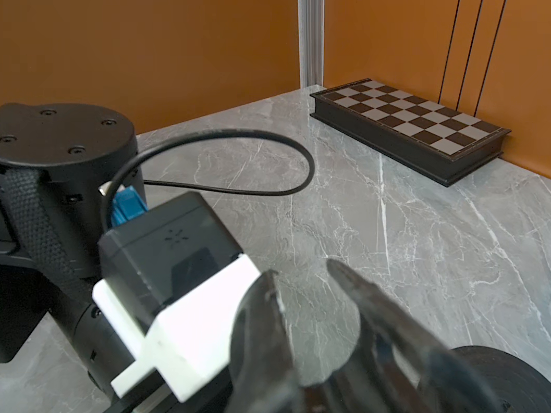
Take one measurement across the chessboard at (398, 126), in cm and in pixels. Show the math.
True span ≈ 32.3 cm
Edge pixels: (313, 94), (488, 161)
Apparent span = √((488 − 313)² + (161 − 94)²) = 187 px
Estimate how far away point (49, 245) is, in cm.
15.2
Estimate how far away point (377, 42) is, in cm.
69.2
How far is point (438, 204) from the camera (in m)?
0.462
